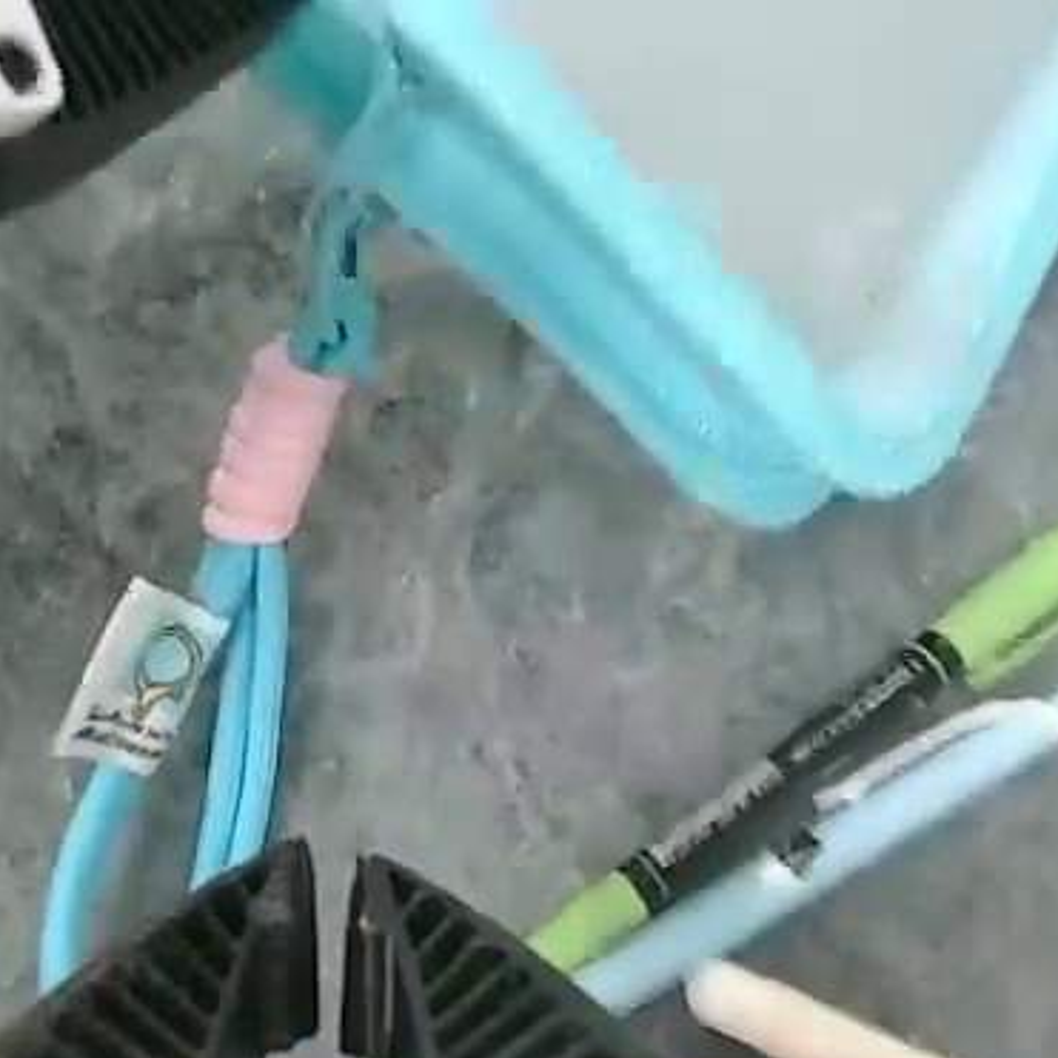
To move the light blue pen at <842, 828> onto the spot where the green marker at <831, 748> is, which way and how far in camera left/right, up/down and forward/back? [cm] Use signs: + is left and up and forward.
0.2, 1.5, 0.0
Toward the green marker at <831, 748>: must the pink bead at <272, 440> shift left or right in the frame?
right
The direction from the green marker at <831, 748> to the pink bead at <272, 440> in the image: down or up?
up
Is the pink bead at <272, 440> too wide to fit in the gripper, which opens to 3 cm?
no
